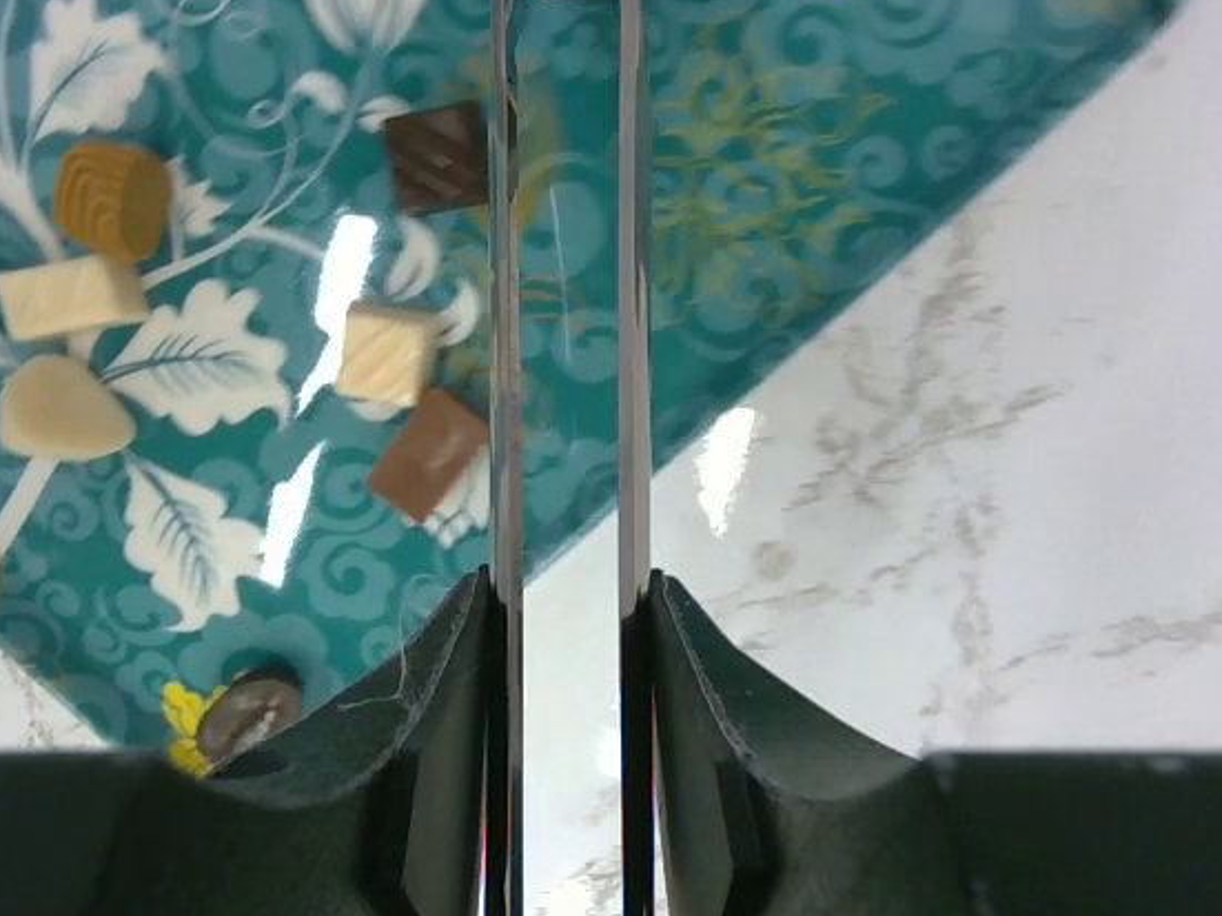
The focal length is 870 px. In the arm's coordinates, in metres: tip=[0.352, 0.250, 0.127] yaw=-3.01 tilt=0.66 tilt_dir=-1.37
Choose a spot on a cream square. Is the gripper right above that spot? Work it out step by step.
Cream square: pixel (391, 344)
Going straight down, the gripper lands at: (593, 468)
Offset right in the picture ≈ -0.054 m
Offset up in the picture ≈ 0.037 m
Picture right, in the arm's axes = (cos(yaw), sin(yaw)) = (cos(-3.01), sin(-3.01)) = (-0.991, -0.131)
Picture up, in the arm's axes = (-sin(yaw), cos(yaw)) = (0.131, -0.991)
Move = offset right * picture right + offset up * picture up = -0.054 * (-0.991, -0.131) + 0.037 * (0.131, -0.991) = (0.058, -0.030) m
New position = tip + move = (0.352, 0.250) + (0.058, -0.030) = (0.410, 0.220) m
Distance to move = sqrt(0.058^2 + (-0.030)^2) = 0.065 m
Lined up (within 0.02 m)? 0.065 >= 0.02, so no
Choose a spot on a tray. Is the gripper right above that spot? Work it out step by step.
Tray: pixel (839, 96)
Going straight down, the gripper lands at: (593, 468)
Offset right in the picture ≈ 0.066 m
Offset up in the picture ≈ 0.101 m
Picture right, in the arm's axes = (cos(yaw), sin(yaw)) = (cos(-3.01), sin(-3.01)) = (-0.991, -0.131)
Picture up, in the arm's axes = (-sin(yaw), cos(yaw)) = (0.131, -0.991)
Move = offset right * picture right + offset up * picture up = 0.066 * (-0.991, -0.131) + 0.101 * (0.131, -0.991) = (-0.052, -0.109) m
New position = tip + move = (0.352, 0.250) + (-0.052, -0.109) = (0.300, 0.141) m
Distance to move = sqrt((-0.052)^2 + (-0.109)^2) = 0.121 m
Lined up (within 0.02 m)? 0.121 >= 0.02, so no
